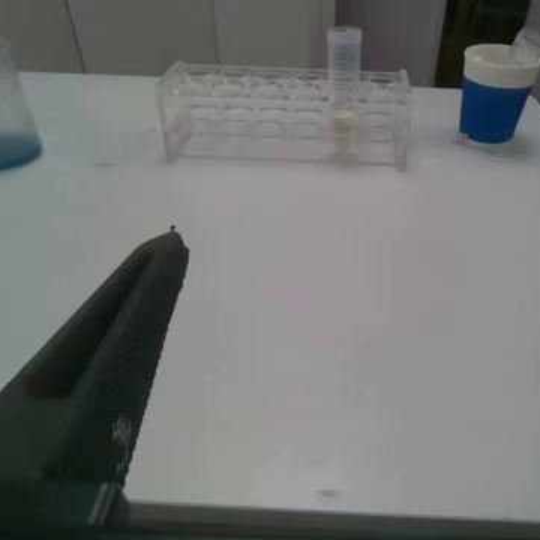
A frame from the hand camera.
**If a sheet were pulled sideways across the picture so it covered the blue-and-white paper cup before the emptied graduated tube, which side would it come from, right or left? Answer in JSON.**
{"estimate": "right"}

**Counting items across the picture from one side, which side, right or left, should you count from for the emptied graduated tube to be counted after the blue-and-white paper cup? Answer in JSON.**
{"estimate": "right"}

